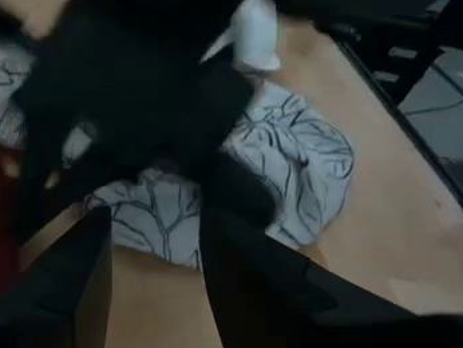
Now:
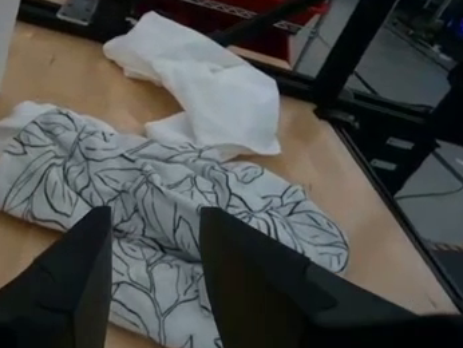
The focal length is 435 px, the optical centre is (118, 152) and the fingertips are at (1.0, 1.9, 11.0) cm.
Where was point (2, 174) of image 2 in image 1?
out of view
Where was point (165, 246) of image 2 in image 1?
[165, 165]
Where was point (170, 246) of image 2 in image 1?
[170, 166]
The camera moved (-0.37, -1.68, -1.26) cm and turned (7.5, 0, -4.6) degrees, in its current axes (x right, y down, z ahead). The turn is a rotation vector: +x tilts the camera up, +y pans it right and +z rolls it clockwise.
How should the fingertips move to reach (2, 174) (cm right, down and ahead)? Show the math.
In image 1: out of view, so can't triangulate
Depth ≈ 32.8 cm
Right of the camera = (x - centre x) · depth / focal length = (2 - 118) · 32.8 / 435 = -8.7 cm
Down from the camera = (y - centre y) · depth / focal length = (174 - 152) · 32.8 / 435 = 1.7 cm
From the fingertips = (right, down, depth) - fingertips = (-8.7, 1.7, 32.8) - (1.0, 1.9, 11.0) = (-9.7, -0.2, 21.8) cm
Between the fingers? no
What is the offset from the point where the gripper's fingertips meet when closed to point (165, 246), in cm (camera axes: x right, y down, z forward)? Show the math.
In image 1: (165, 165)
Lens distortion: small
Without the rotation = (165, 165) rotated by (-7.5, 0, 4.6) degrees = (162, 226)
Disparity in y = 226 - 246 = -20 px
Pixels from centre = 226 - 152 = 74 px
Depth = (focal length · move down - pixels from centre · move ahead) / disparity = (435 · (-1.68) - 74 · (-1.26)) / (-20) = (-730.8 - (-93.24)) / (-20) = -637.56 / (-20) = 31.9 cm
Right of the camera = (x - centre x) · depth / focal length = (165 - 118) · 31.9 / 435 = 3.4 cm
Down from the camera = (y - centre y) · depth / focal length = (246 - 152) · 31.9 / 435 = 6.9 cm
From the fingertips = (right, down, depth) - fingertips = (3.4, 6.9, 31.9) - (1.0, 1.9, 11.0) = (2.4, 5.0, 20.9) cm
Between the fingers? no
